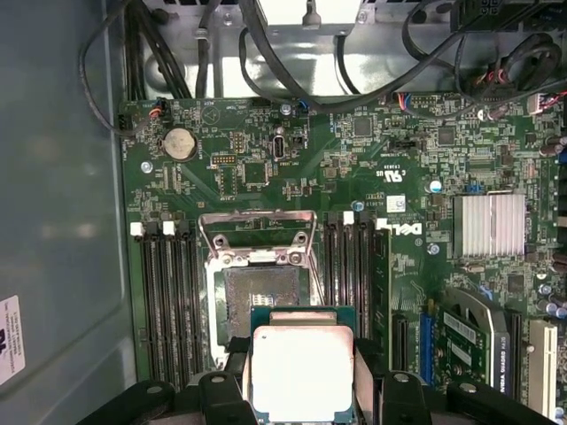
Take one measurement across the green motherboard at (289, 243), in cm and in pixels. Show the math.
Real size ≈ 30.5 cm
Edges: (128, 243), (557, 244)
Apparent size = sqrt((557 - 128)^2 + (244 - 243)^2) = 429 px
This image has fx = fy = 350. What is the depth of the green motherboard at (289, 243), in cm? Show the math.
Distance from the camera = focal length * real size / apparent size = 350 * 30.5 / 429 = 24.9 cm
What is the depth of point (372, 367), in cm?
11.7
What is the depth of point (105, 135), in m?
0.219
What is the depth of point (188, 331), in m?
0.246
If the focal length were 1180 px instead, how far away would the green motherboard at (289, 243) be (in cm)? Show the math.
Distance from the camera = focal length * real size / apparent size = 1180 * 30.5 / 429 = 83.9 cm
